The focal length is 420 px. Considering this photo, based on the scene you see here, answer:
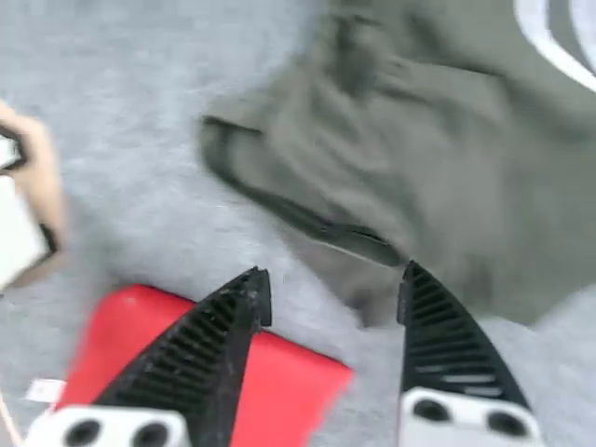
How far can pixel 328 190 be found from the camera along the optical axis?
8.17 inches

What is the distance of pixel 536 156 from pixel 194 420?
185 mm

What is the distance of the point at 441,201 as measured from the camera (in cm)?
20.7

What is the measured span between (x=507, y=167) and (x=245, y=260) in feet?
0.451

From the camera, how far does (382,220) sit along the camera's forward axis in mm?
214

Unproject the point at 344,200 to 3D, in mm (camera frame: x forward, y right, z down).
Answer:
(209, 26, -8)

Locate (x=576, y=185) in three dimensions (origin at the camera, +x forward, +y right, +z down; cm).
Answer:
(19.8, 13.3, -1.5)

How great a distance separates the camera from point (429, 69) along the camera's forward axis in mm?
178

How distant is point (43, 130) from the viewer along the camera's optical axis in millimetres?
202

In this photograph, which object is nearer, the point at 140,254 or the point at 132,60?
the point at 132,60

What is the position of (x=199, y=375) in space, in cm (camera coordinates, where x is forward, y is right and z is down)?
(8.9, -1.9, 3.3)

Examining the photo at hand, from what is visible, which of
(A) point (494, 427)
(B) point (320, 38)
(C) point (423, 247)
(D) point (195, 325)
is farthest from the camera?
(C) point (423, 247)

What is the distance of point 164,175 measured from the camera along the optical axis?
0.208m

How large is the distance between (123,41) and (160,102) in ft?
0.093

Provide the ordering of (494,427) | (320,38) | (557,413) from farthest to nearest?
(557,413), (320,38), (494,427)

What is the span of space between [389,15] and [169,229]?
0.476ft

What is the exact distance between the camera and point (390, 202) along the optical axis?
0.685 feet

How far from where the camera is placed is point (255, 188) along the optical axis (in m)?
0.209

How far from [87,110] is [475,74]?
0.173m

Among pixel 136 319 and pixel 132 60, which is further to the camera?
pixel 136 319

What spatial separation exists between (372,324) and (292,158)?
111mm

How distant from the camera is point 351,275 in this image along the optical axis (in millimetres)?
230
